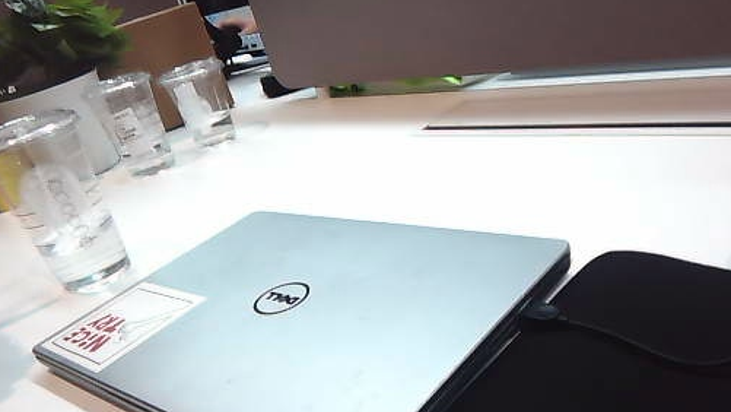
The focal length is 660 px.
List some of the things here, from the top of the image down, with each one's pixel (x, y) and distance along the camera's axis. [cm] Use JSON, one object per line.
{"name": "brown cardboard box", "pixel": [161, 41], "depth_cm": 102.4}
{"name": "clear plastic cup", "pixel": [199, 89], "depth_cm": 91.9}
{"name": "clear plastic cup", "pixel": [124, 105], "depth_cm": 86.0}

